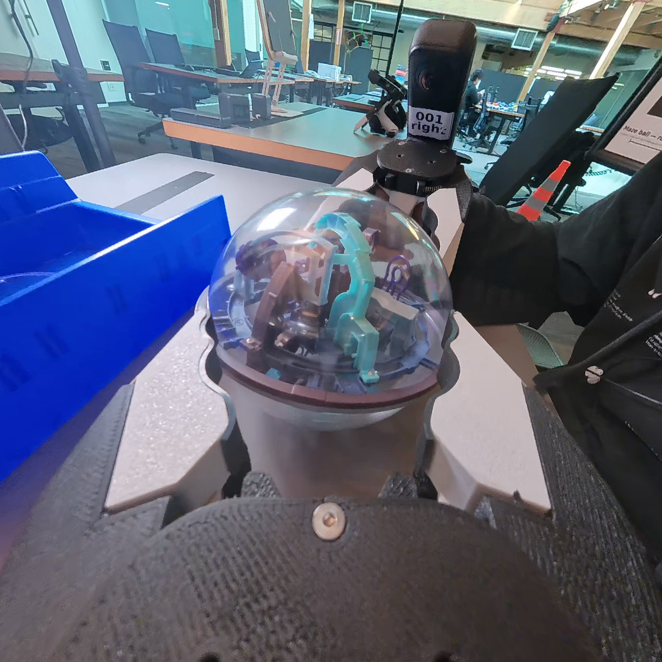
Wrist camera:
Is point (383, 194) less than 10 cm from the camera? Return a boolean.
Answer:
False
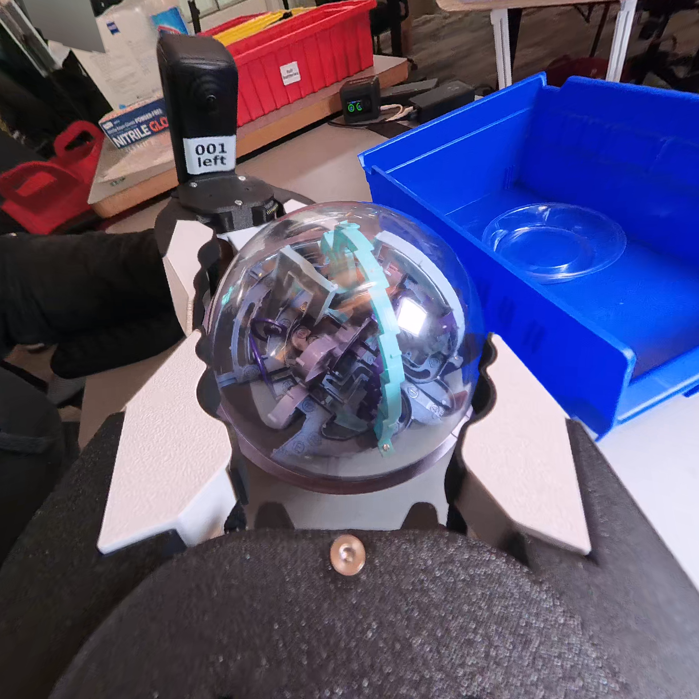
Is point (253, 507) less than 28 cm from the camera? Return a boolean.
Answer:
True
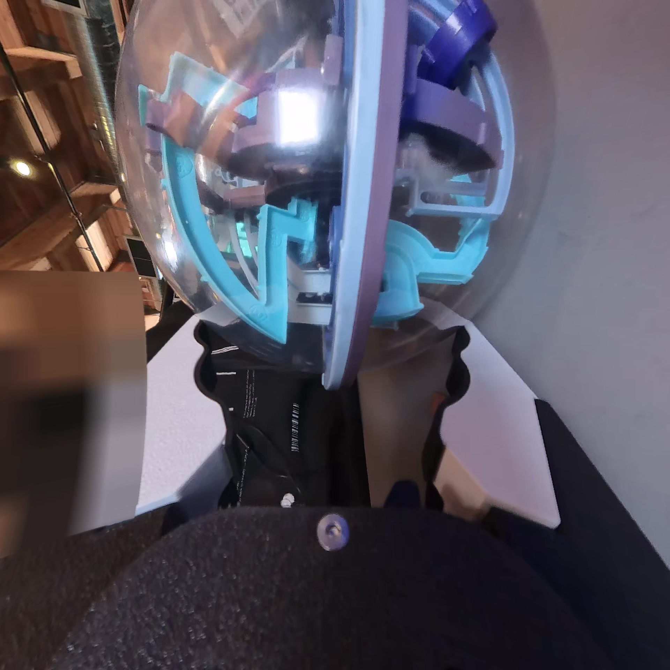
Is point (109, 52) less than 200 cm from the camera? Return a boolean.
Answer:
False
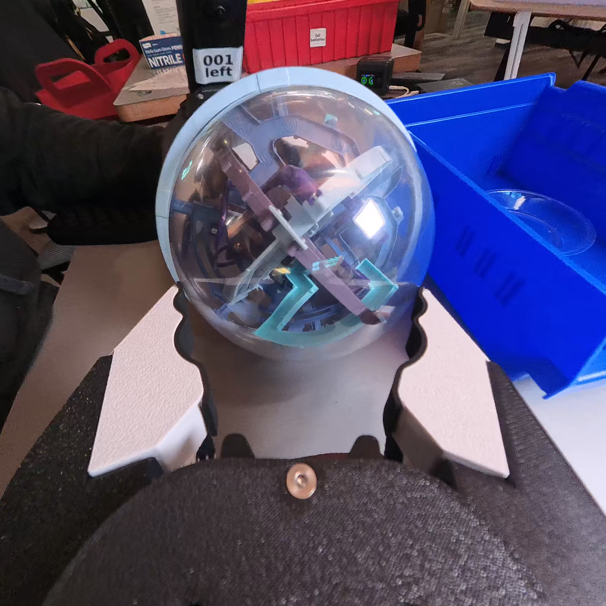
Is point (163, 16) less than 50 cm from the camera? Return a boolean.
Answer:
False
